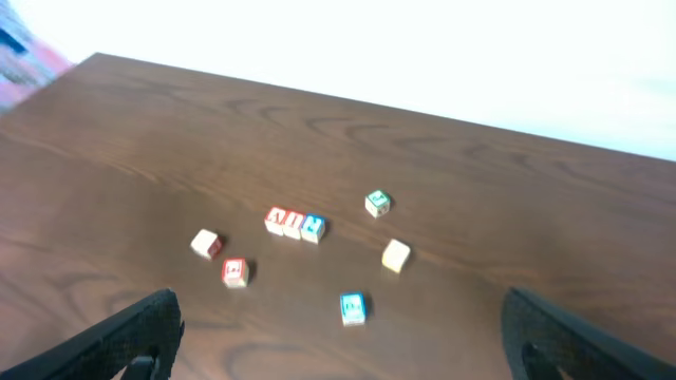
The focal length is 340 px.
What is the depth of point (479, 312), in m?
0.476
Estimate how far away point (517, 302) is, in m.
0.085
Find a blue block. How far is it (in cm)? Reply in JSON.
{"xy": [353, 305], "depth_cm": 46.0}
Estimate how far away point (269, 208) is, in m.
0.603
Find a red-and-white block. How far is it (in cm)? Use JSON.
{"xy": [207, 242], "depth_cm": 53.0}
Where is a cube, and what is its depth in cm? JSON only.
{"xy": [236, 268], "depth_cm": 50.0}
